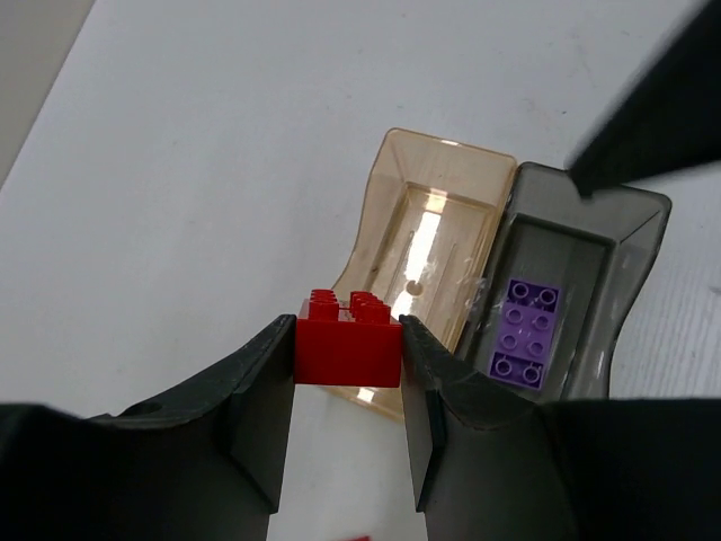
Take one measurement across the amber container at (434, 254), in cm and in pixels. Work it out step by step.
Real size: about 8.3 cm
Edges: (362, 214), (488, 255)
Size in the image = sqrt((488 - 362)^2 + (255 - 214)^2) = 133 px
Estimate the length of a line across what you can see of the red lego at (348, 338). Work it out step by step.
Real size: about 2.9 cm
Edges: (295, 335), (401, 341)
Size in the image = sqrt((401 - 295)^2 + (341 - 335)^2) = 106 px
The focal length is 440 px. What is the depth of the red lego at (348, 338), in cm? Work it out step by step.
Depth = focal length * real size / size in the image = 440 * 2.9 / 106 = 12.0 cm
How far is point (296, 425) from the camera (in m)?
0.30
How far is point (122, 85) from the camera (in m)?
0.40
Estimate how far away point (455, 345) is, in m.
0.27
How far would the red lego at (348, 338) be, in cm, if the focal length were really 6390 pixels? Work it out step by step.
Depth = focal length * real size / size in the image = 6390 * 2.9 / 106 = 174.8 cm
